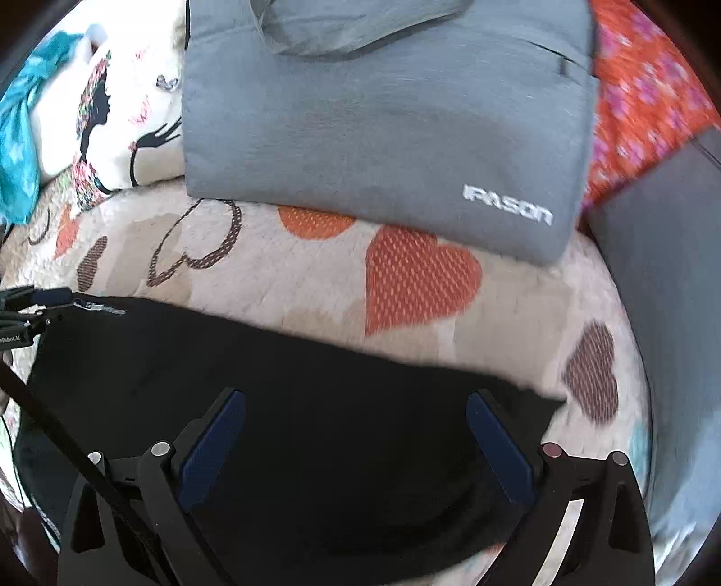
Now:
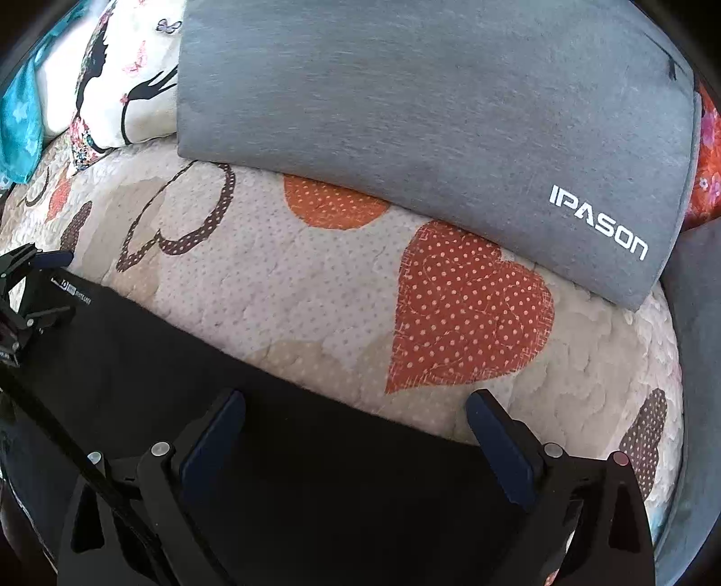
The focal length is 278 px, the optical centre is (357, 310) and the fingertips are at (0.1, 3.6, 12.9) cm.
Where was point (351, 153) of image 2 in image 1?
[324, 185]
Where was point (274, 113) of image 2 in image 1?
[268, 160]
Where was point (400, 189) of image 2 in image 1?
[360, 206]
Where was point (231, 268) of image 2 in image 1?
[249, 272]
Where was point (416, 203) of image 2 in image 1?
[371, 215]
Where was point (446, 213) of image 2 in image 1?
[392, 218]
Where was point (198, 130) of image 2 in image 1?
[206, 174]
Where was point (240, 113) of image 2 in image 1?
[242, 161]
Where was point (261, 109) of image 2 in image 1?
[257, 158]
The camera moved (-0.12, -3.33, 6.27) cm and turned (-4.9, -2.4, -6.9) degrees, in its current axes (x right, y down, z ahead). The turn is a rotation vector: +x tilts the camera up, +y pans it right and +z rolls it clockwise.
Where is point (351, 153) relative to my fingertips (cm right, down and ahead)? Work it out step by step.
In image 1: (324, 185)
Lens distortion: too large to triangulate
Estimated depth ≈ 13.8 cm
Right of the camera ≈ -0.3 cm
Down from the camera ≈ -8.8 cm
Offset = (right, down, depth) − fingertips = (-0.3, -8.8, 13.8) − (0.1, 3.6, 12.9) = (-0.4, -12.4, 0.9) cm
Is that point where the fingertips would close? no
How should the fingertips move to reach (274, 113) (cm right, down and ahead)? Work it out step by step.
In image 1: (268, 160)
Lens distortion: too large to triangulate
Estimated depth ≈ 13.6 cm
Right of the camera ≈ -5.2 cm
Down from the camera ≈ -12.3 cm
Offset = (right, down, depth) − fingertips = (-5.2, -12.3, 13.6) − (0.1, 3.6, 12.9) = (-5.3, -15.9, 0.7) cm
Is that point where the fingertips would close? no
